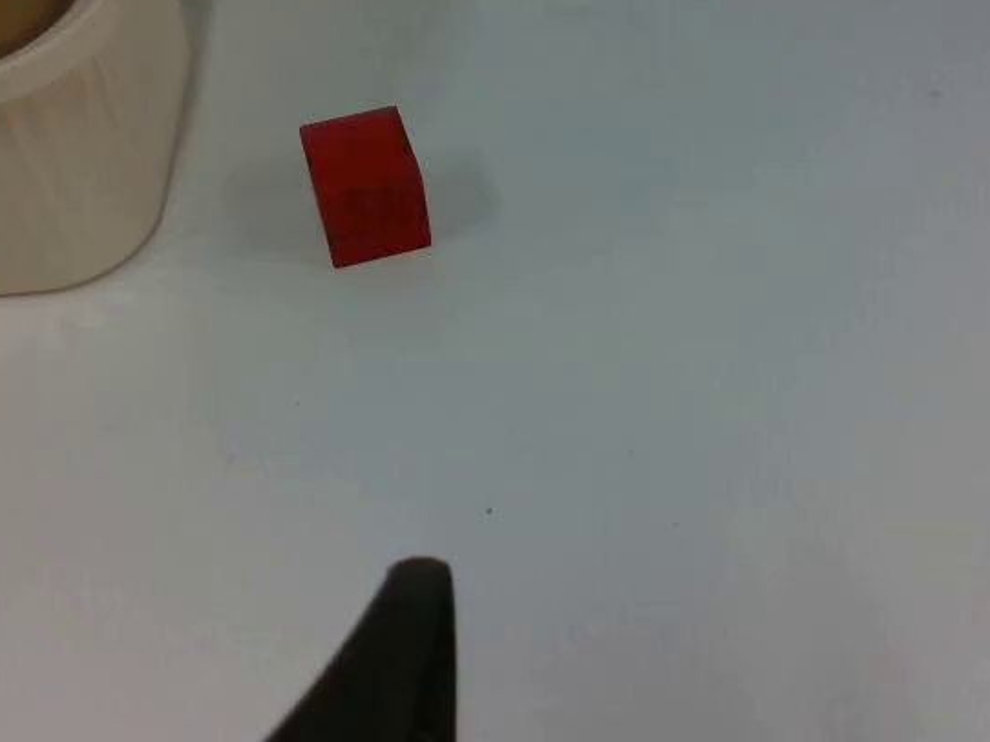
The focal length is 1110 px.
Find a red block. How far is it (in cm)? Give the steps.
Location: (364, 167)
Edge pixels: (351, 116), (386, 256)
Size in pixels = √((386 - 351)² + (256 - 116)²) = 144 px
True size ≈ 6.6 cm
Distance from the camera = focal length × true size / size in pixels = 1110 × 6.6 / 144 = 50.9 cm
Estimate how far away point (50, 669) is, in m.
0.400
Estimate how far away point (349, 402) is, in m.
0.473
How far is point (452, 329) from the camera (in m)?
0.497
